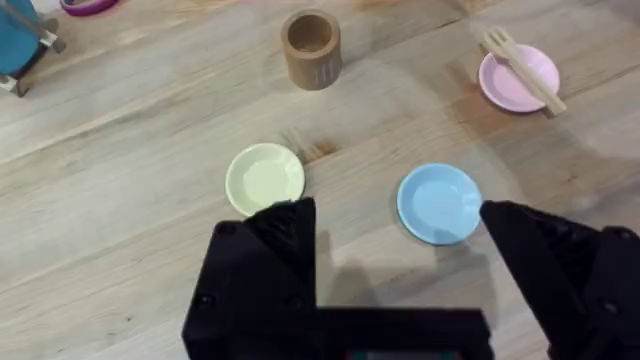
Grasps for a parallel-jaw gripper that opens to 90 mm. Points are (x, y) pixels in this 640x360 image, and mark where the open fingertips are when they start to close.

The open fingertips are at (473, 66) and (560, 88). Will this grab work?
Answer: Yes

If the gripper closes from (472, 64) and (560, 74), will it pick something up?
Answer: Yes

